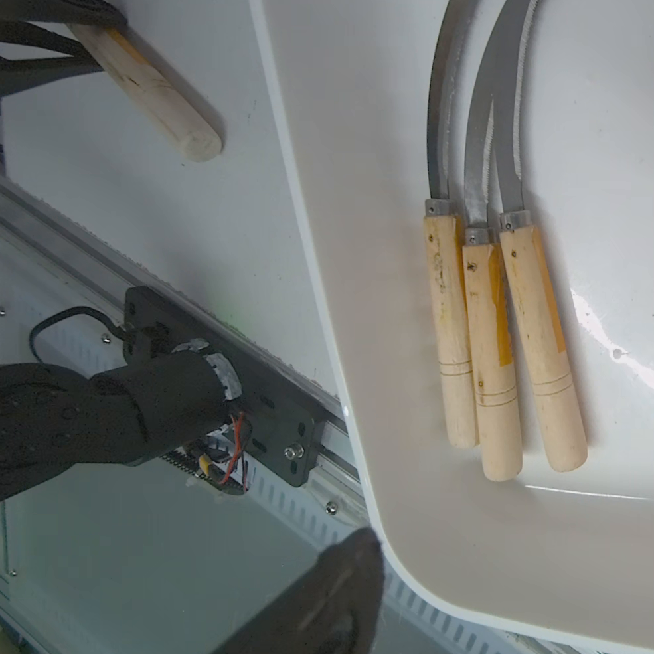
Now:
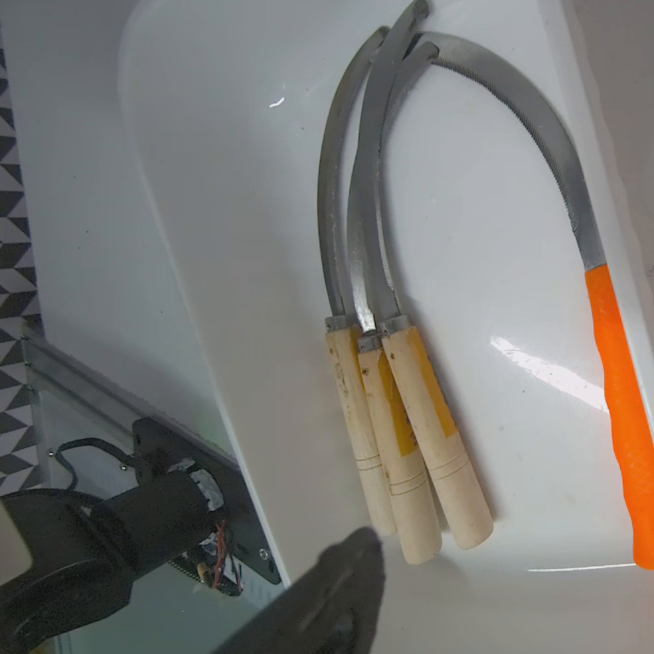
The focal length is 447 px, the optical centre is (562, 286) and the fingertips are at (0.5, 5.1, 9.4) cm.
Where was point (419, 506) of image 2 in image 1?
[509, 421]
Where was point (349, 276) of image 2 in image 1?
[461, 156]
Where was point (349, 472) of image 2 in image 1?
[428, 376]
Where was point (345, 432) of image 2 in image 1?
[431, 332]
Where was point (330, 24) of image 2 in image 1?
out of view
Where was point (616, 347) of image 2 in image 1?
out of view
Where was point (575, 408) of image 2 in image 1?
out of view
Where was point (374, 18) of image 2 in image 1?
out of view
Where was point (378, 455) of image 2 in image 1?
[470, 361]
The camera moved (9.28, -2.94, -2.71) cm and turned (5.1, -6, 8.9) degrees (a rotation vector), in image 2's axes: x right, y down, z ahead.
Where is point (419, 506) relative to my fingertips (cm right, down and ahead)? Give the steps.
Match in image 1: (509, 421)
Lens distortion: small
With the camera's turn undone = (509, 421) rotated by (-5.1, 6, -8.9) degrees = (580, 468)
Disparity in x = 580 - 419 = 161 px
Pixels from centre = 580 - 562 = 18 px
Depth = (focal length · move right - pixels from centre · move ahead) / disparity = (447 · 9.28 - 18 · (-2.71)) / 161 = (4148.16 - (-48.78)) / 161 = 4196.94 / 161 = 26.1 cm
Right of the camera ≈ -8.4 cm
Down from the camera ≈ 12.0 cm
Offset = (right, down, depth) - fingertips = (-8.4, 12.0, 26.1) - (0.5, 5.1, 9.4) = (-8.9, 6.9, 16.7) cm
Between the fingers? no
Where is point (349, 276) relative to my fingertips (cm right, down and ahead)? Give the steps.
Match in image 1: (461, 156)
Lens distortion: small
With the camera's turn undone = (461, 156) rotated by (-5.1, 6, -8.9) degrees = (496, 213)
Disparity in x = 496 - 349 = 147 px
Pixels from centre = 496 - 562 = -66 px
Depth = (focal length · move right - pixels from centre · move ahead) / disparity = (447 · 9.28 - (-66) · (-2.71)) / 147 = (4148.16 - 178.86) / 147 = 3969.3 / 147 = 27.0 cm
Right of the camera = (x - centre x) · depth / focal length = (349 - 562) · 27.0 / 447 = -12.9 cm
Down from the camera = (y - centre y) · depth / focal length = (276 - 286) · 27.0 / 447 = -0.6 cm
Offset = (right, down, depth) - fingertips = (-12.9, -0.6, 27.0) - (0.5, 5.1, 9.4) = (-13.4, -5.7, 17.6) cm
Between the fingers? no
